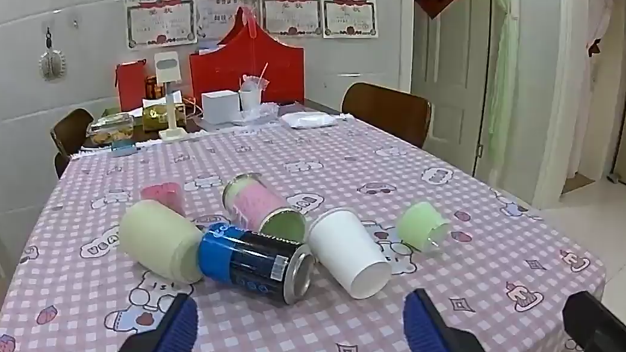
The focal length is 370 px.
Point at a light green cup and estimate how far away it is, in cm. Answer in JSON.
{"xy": [421, 226], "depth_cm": 44.4}
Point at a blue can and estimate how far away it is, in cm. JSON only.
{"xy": [256, 263], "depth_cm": 36.5}
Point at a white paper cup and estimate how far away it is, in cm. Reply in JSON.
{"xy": [350, 247], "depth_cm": 38.5}
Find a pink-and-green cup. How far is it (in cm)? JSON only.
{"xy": [262, 209], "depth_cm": 44.7}
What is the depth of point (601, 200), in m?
2.205
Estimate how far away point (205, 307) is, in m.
0.379
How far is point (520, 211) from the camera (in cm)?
56.1
